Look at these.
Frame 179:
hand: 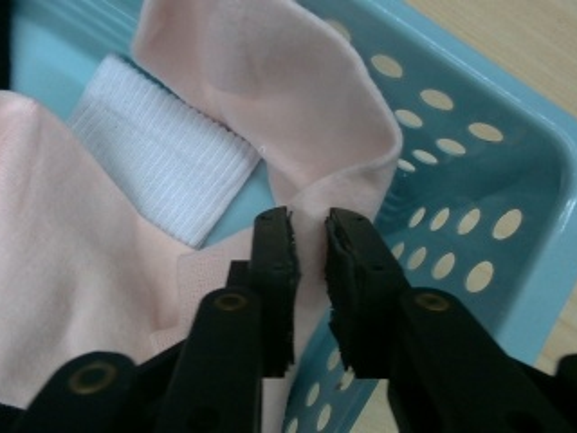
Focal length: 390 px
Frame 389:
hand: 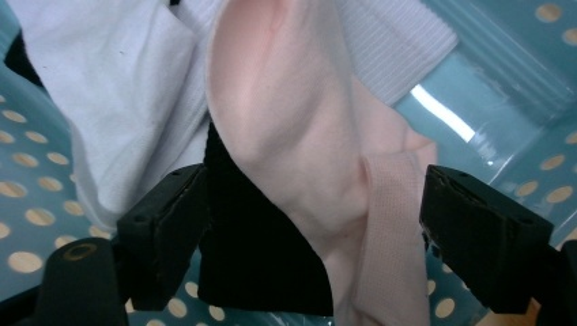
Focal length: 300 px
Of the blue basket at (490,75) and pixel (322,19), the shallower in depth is pixel (322,19).
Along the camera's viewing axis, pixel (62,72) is 5.4 inches out.
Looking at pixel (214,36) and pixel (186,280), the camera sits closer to pixel (214,36).
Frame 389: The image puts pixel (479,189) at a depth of 2.9 inches.
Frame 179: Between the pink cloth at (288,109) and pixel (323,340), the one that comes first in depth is the pink cloth at (288,109).
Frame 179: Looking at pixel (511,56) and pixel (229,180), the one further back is pixel (511,56).
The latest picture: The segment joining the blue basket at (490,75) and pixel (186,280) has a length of 6.9 inches.
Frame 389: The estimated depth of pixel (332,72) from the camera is 4.6 inches.
